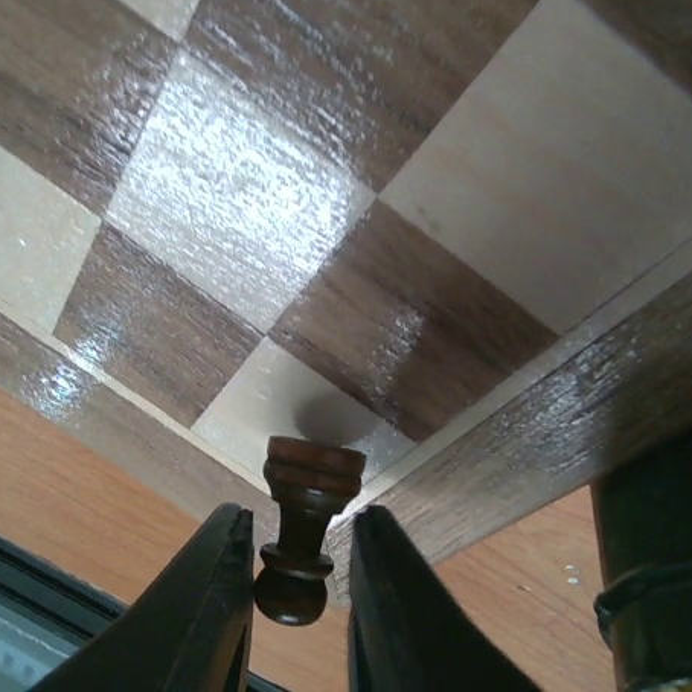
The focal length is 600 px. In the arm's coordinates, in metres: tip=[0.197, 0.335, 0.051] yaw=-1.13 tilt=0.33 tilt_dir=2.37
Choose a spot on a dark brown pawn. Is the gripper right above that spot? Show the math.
Dark brown pawn: at (311, 477)
Going straight down, the gripper lands at: (308, 526)
Offset right in the image ≈ 0.000 m
Offset up in the image ≈ 0.010 m
Image right, in the arm's axes = (cos(yaw), sin(yaw)) = (cos(-1.13), sin(-1.13)) = (0.427, -0.904)
Image up, in the arm's axes = (-sin(yaw), cos(yaw)) = (0.904, 0.427)
Move = offset right × image right + offset up × image up = 0.000 × (0.427, -0.904) + 0.010 × (0.904, 0.427) = (0.009, 0.004) m
Goal = tip + move = (0.197, 0.335) + (0.009, 0.004) = (0.206, 0.339) m
Length of the move = √(0.009² + 0.004²) = 0.010 m
Lined up (within 0.02 m)? 0.010 < 0.02, so yes
